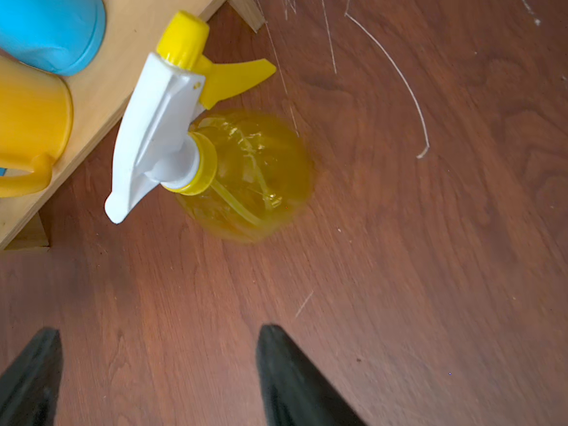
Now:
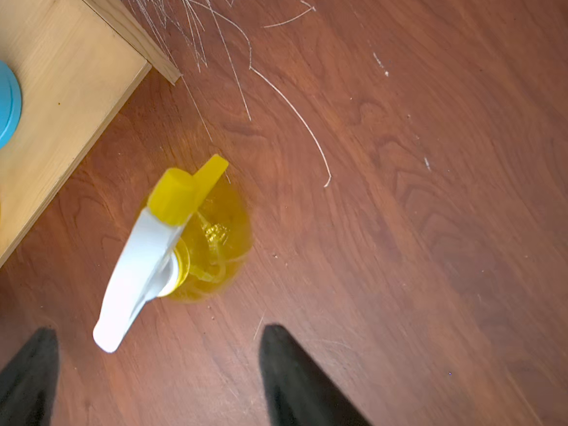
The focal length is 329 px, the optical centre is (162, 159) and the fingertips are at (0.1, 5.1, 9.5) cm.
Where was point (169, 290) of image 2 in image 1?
[186, 187]
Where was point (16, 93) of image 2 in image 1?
[101, 20]
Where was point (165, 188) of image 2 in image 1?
[173, 30]
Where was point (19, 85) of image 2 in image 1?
[105, 14]
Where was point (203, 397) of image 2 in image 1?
[229, 362]
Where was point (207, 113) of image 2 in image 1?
[287, 64]
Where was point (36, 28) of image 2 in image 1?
out of view
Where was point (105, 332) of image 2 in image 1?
[111, 198]
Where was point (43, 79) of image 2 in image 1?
[126, 9]
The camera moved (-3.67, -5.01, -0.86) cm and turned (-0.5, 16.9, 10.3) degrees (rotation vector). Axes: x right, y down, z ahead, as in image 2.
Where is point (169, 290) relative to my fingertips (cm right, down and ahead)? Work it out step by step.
Same point in image 1: (186, 187)
Lens distortion: small
Corrected for the turn = (186, 187) rotated by (0.5, -16.9, -10.3) degrees = (93, 189)
Shift in y = 189 - 290 = -101 px
Pixels from centre = 189 - 159 = 30 px
Depth = (focal length × move down - pixels from centre × move ahead) / shift = (329 × (-5.01) - 30 × (-0.86)) / (-101) = (-1648.29 - (-25.8)) / (-101) = -1622.49 / (-101) = 16.1 cm
Right of the camera ≈ 0.3 cm
Down from the camera ≈ 6.0 cm
Offset = (right, down, depth) - fingertips = (0.3, 6.0, 16.1) - (0.1, 5.1, 9.5) = (0.2, 0.9, 6.6) cm
Would the fingertips close on that exact spot? no
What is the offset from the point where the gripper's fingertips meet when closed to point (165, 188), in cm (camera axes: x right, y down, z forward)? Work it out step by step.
Same point in image 1: (173, 30)
Lens distortion: small
Corrected for the turn = (173, 30) rotated by (0.5, -16.9, -10.3) degrees = (49, 30)
Shift in y = 30 - 188 = -158 px
Pixels from centre = 30 - 159 = -129 px
Depth = (focal length × move down - pixels from centre × move ahead) / shift = (329 × (-5.01) - (-129) × (-0.86)) / (-158) = (-1648.29 - 110.94) / (-158) = -1759.23 / (-158) = 11.1 cm
Right of the camera = (x - centre x) × depth / focal length = (165 - 162) × 11.1 / 329 = 0.1 cm
Down from the camera = (y - centre y) × depth / focal length = (188 - 159) × 11.1 / 329 = 1.0 cm
Offset = (right, down, depth) - fingertips = (0.1, 1.0, 11.1) - (0.1, 5.1, 9.5) = (0.0, -4.1, 1.6) cm
Would the fingertips close on that exact spot? no
